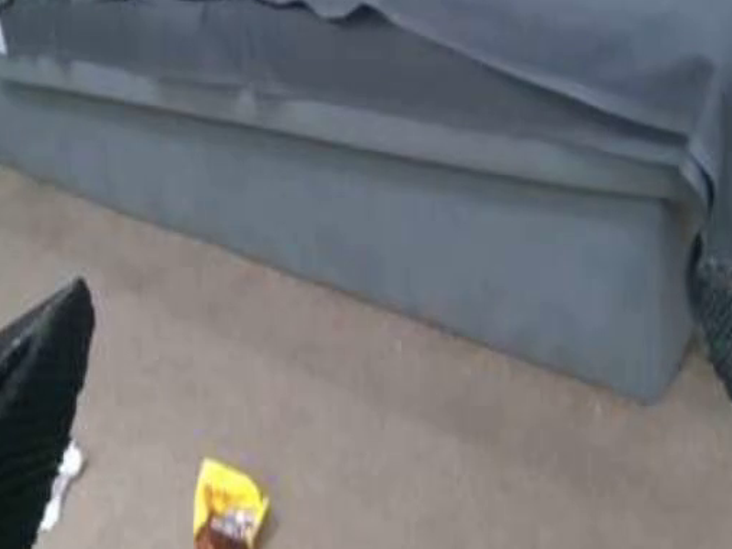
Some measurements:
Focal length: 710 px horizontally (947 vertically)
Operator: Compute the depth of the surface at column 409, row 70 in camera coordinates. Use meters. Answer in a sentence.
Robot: Along the camera's viewing axis, the surface at column 409, row 70 is 0.686 m out.
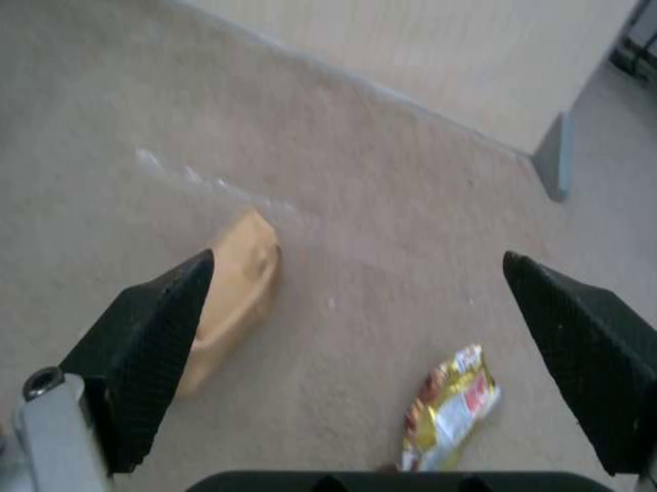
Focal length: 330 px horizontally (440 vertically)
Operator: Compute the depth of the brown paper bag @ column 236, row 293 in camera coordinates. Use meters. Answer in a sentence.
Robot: Along the camera's viewing axis, the brown paper bag @ column 236, row 293 is 0.290 m out.
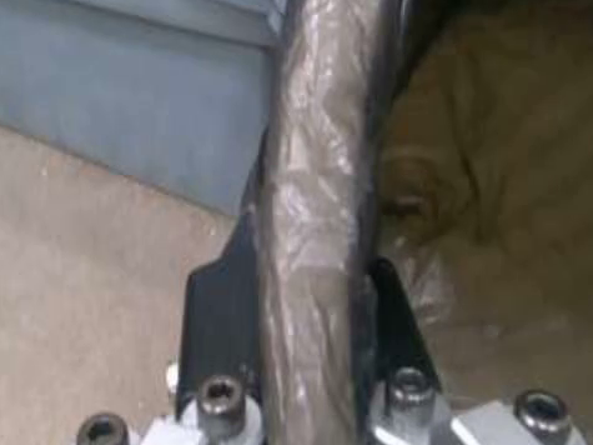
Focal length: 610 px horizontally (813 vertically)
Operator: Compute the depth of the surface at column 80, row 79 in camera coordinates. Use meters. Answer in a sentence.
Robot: Along the camera's viewing axis, the surface at column 80, row 79 is 0.680 m out.
